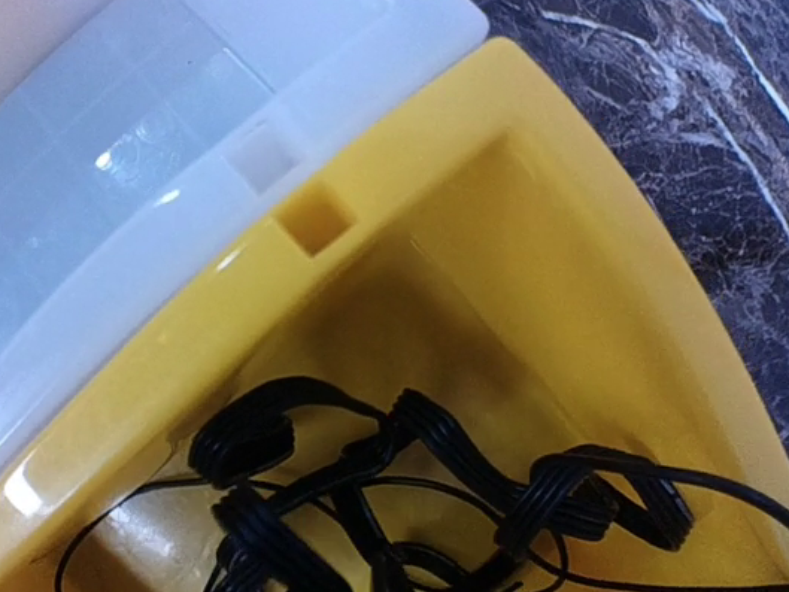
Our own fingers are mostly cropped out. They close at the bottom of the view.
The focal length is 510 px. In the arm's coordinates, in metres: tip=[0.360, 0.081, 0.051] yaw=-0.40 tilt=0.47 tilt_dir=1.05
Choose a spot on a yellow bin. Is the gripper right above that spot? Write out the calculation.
Yellow bin: at (516, 227)
Spot straight below the gripper: (350, 584)
Gap right in the image ≈ 0.023 m
Gap up in the image ≈ 0.065 m
Image right, in the arm's axes = (cos(yaw), sin(yaw)) = (cos(-0.40), sin(-0.40)) = (0.921, -0.389)
Image up, in the arm's axes = (-sin(yaw), cos(yaw)) = (0.389, 0.921)
Move = gap right × image right + gap up × image up = 0.023 × (0.921, -0.389) + 0.065 × (0.389, 0.921) = (0.046, 0.051) m
New position = tip + move = (0.360, 0.081) + (0.046, 0.051) = (0.406, 0.132) m
Distance to move = √(0.046² + 0.051²) = 0.069 m
Lined up (within 0.02 m)? 0.069 ≥ 0.02, so no
